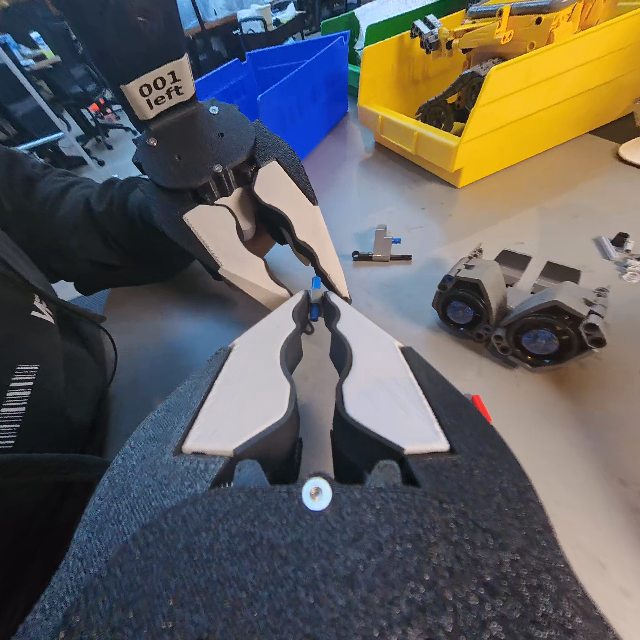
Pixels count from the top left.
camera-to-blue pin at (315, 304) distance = 13.9 cm
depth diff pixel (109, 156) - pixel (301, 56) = 259.8 cm
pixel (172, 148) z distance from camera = 16.3 cm
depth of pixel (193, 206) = 16.1 cm
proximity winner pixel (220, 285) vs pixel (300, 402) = pixel (300, 402)
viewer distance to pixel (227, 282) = 16.3 cm
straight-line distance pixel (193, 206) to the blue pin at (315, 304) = 9.7 cm
